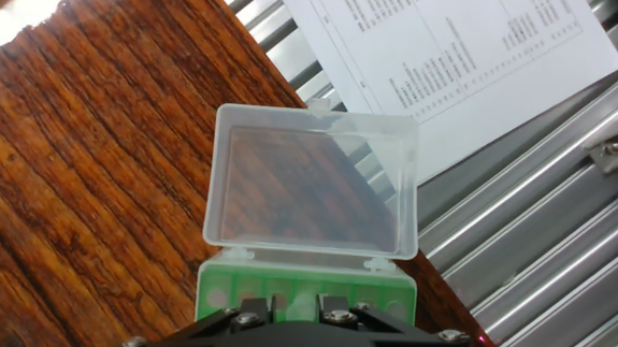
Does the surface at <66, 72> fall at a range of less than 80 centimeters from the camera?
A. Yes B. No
A
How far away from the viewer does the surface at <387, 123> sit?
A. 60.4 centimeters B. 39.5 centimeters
B
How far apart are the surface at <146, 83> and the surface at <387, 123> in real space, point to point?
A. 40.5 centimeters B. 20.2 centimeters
B
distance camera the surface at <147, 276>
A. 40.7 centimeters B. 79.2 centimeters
A
